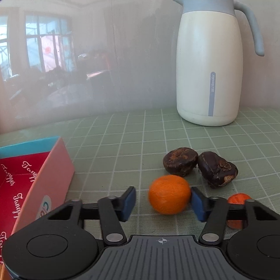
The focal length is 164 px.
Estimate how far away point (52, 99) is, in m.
0.359
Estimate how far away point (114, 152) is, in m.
0.239
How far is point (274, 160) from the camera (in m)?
0.202
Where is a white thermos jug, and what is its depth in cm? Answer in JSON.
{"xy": [208, 72], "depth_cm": 23.1}
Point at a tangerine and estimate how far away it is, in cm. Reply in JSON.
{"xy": [169, 193], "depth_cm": 13.4}
